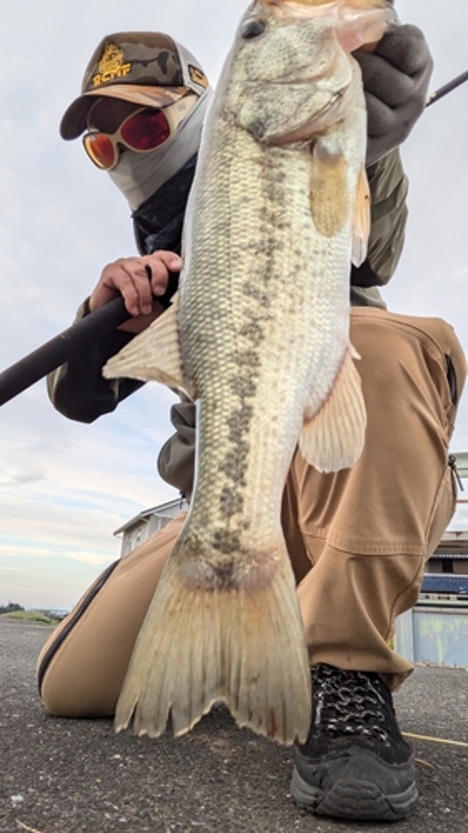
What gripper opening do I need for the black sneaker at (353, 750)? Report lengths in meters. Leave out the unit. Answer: 0.099
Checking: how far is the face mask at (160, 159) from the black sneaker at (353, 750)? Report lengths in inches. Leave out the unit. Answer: 33.3
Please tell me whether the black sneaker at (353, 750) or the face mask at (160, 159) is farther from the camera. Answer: face mask
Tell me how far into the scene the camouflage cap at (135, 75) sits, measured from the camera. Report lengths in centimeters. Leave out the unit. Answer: 127.7
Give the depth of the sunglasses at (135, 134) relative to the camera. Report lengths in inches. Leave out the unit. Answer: 49.9
